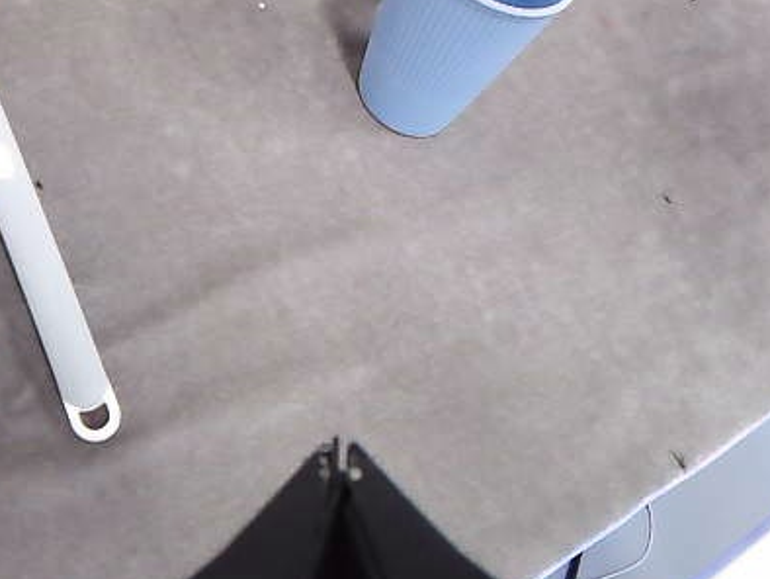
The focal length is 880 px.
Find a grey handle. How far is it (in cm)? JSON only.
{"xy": [65, 337], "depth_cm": 35.1}
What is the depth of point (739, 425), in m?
0.46
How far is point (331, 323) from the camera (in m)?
0.41
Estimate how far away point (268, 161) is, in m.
0.44
